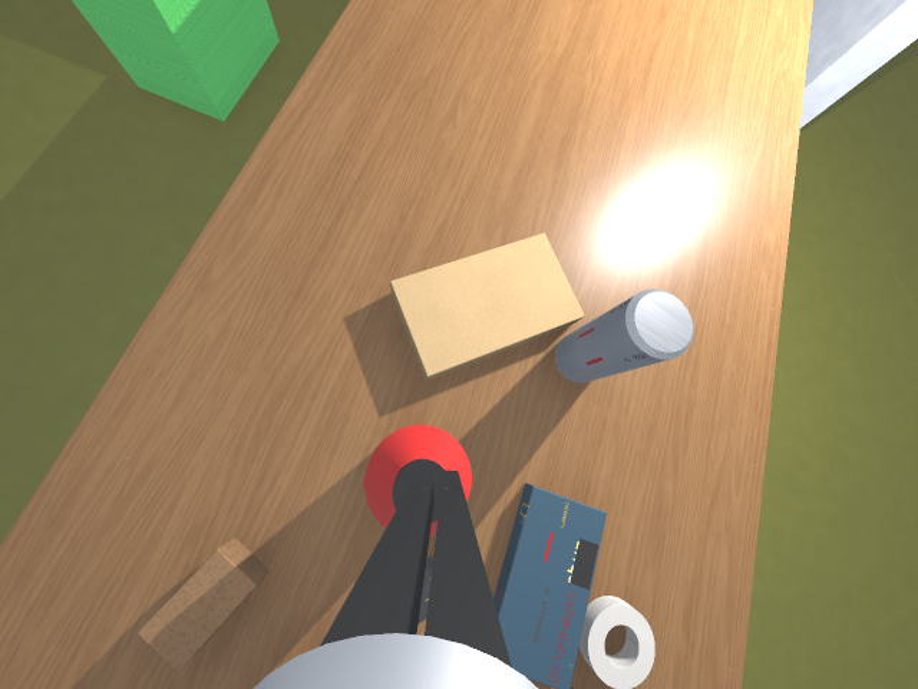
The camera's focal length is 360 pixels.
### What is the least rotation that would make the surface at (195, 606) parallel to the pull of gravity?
90°.

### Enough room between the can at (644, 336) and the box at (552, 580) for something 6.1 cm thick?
Yes.

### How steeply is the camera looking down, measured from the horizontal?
74°.

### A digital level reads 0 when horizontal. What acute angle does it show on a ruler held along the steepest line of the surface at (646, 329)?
1°.

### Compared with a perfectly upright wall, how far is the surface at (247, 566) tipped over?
1°.

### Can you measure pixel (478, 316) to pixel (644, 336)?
14.8 cm.

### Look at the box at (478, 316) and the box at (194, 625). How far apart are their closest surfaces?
20.3 cm.

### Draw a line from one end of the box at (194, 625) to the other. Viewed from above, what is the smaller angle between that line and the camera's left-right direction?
49°.

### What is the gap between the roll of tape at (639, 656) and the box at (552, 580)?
0.9 cm.

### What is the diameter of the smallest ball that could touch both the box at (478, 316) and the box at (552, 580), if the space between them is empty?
12.5 cm.

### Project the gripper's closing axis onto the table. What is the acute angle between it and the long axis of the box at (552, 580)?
71°.

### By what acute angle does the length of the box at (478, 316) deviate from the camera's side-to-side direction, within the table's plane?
22°.

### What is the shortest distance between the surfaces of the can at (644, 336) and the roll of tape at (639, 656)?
19.7 cm.

